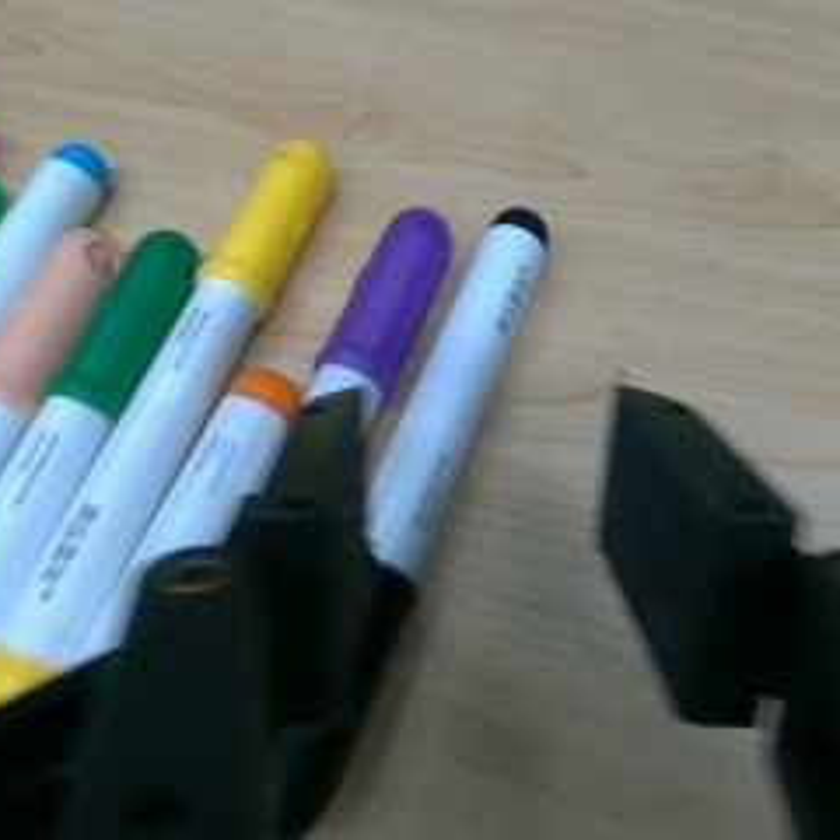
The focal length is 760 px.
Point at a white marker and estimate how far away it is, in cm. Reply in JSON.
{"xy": [82, 561], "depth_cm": 13.4}
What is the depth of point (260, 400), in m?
0.151
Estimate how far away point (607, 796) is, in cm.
12.8
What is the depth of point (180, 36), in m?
0.223
